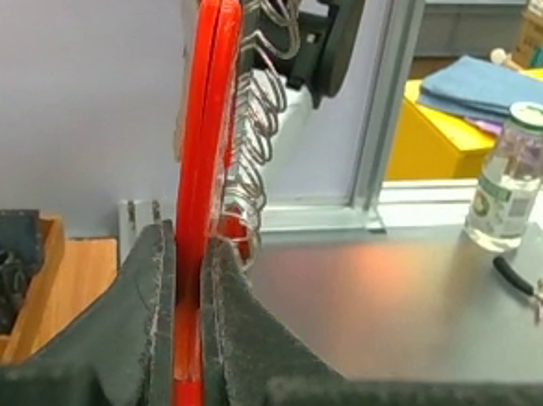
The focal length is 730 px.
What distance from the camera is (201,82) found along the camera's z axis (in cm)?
12.3

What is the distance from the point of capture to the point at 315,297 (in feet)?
2.569

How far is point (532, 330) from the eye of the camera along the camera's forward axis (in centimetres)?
77.7

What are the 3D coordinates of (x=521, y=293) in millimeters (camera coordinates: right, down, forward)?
(267, 97, 819)

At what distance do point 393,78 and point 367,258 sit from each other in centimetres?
20.4

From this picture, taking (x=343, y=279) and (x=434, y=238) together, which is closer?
(x=343, y=279)

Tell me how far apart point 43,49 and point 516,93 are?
0.937 m

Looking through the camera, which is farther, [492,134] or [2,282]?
[492,134]

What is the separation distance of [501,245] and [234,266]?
79.1cm

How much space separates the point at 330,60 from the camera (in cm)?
56.4

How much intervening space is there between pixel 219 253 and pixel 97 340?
4.2 cm

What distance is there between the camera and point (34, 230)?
0.694 meters

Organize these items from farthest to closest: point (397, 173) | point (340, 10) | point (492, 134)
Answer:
point (397, 173)
point (492, 134)
point (340, 10)

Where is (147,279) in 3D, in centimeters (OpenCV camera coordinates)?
(-1.9, 1.2, 11.2)

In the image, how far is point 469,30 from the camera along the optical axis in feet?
7.112

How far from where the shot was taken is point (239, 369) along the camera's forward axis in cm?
8.0

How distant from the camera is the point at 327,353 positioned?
722 millimetres

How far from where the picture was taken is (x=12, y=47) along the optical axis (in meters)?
0.711

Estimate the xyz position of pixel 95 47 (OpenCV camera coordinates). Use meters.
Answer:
(-0.183, -0.162, 0.732)

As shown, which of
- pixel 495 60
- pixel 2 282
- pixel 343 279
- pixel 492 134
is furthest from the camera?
pixel 495 60

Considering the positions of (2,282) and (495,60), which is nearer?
(2,282)

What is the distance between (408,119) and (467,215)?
51.4cm

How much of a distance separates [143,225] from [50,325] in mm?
179
